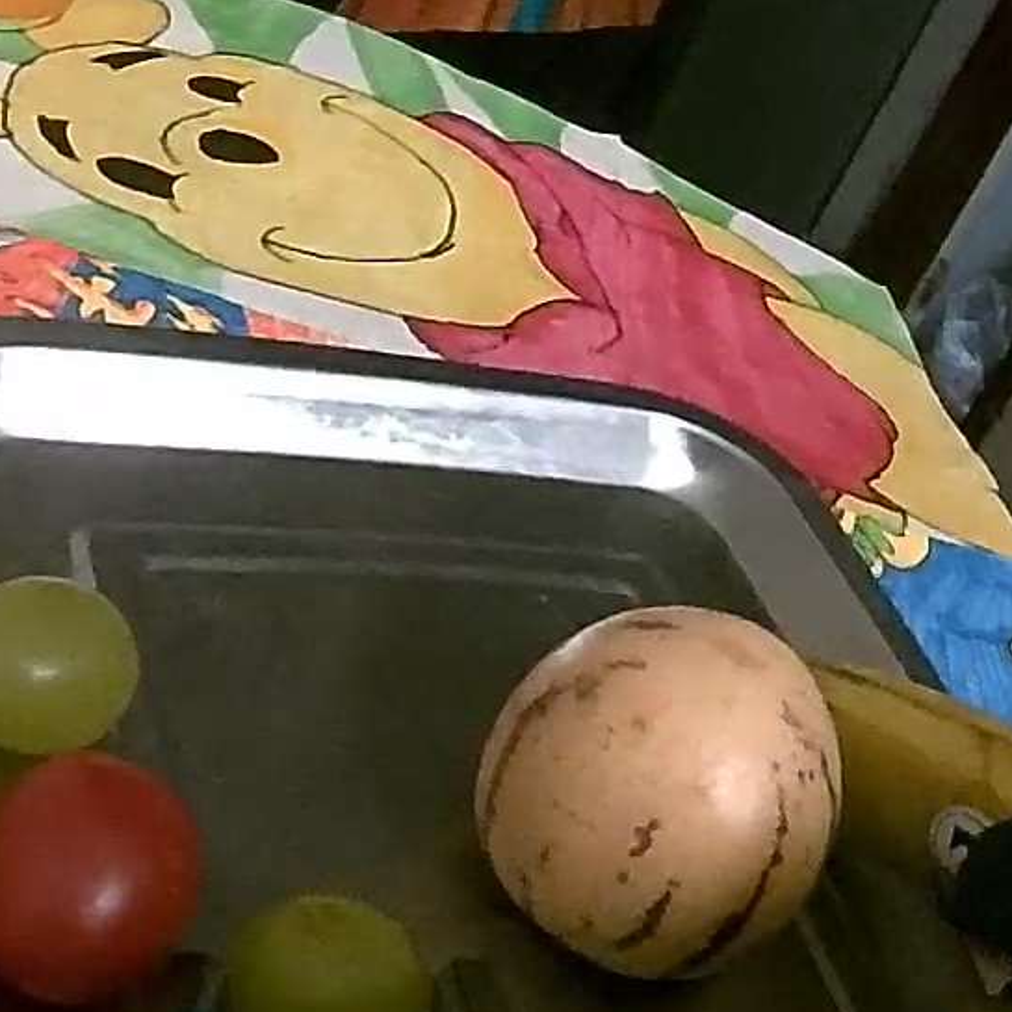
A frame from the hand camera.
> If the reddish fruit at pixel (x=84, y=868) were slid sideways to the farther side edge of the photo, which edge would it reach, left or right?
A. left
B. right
B
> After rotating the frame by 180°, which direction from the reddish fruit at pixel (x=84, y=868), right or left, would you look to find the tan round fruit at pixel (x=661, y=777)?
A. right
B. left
B
